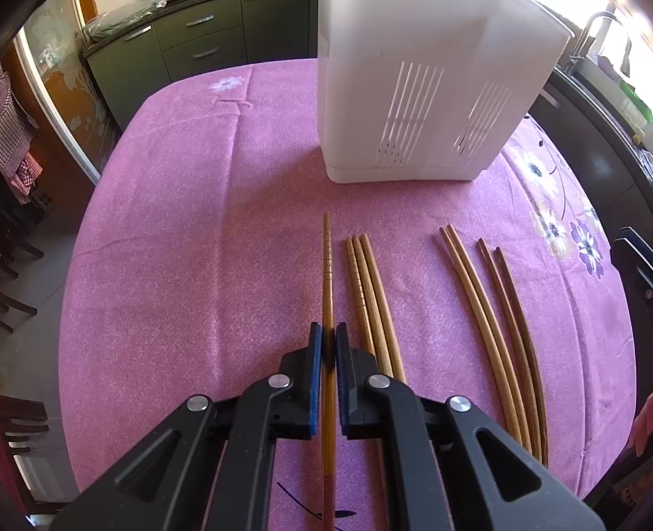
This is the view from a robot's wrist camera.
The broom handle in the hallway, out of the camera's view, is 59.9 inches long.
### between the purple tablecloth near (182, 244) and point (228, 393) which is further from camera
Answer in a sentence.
Of the purple tablecloth near (182, 244) and point (228, 393), the more distant from the viewpoint is the purple tablecloth near (182, 244).

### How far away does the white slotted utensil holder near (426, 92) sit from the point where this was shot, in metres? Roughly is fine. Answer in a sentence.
As far as I can tell, the white slotted utensil holder near (426, 92) is 0.10 m from the camera.

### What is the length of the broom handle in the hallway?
59.9 inches

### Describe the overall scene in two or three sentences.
A dark two-fingered gripper reaches over a cloth-covered table in what looks like a kitchen, with a single stick between its fingers. More wooden sticks, resembling chopsticks, lie on the cloth near a white slotted container. Green cabinets and drawers, a tiled floor and a sink faucet are visible in the background.

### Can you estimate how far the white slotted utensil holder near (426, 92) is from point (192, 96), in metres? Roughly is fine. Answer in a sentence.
The distance from point (192, 96) to the white slotted utensil holder near (426, 92) is 0.27 m.

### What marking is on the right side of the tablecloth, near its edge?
It has a printed flower design with white and purple blooms.

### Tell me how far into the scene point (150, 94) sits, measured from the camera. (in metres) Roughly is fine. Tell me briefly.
The distance between the lens and point (150, 94) is 0.98 m.

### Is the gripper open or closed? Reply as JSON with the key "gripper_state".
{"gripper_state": "closed"}

